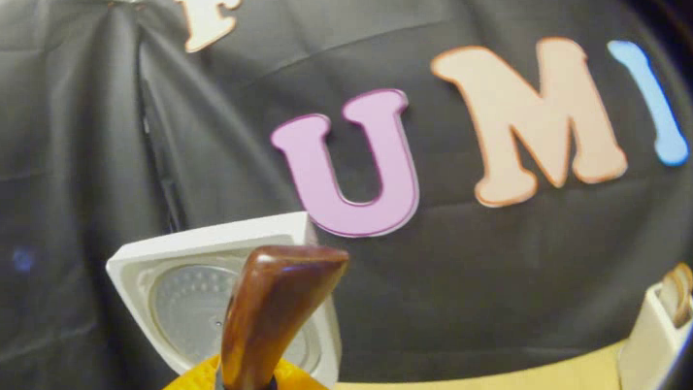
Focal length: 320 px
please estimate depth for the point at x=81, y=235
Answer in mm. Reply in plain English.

The camera is separated from the point at x=81, y=235 by 548mm.

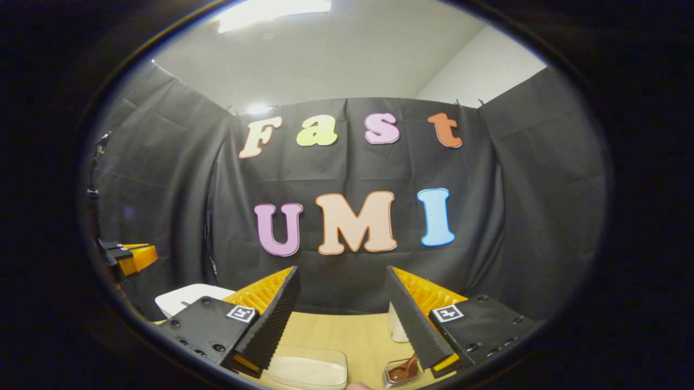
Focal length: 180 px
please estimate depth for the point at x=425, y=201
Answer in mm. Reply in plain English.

The camera is separated from the point at x=425, y=201 by 810mm.

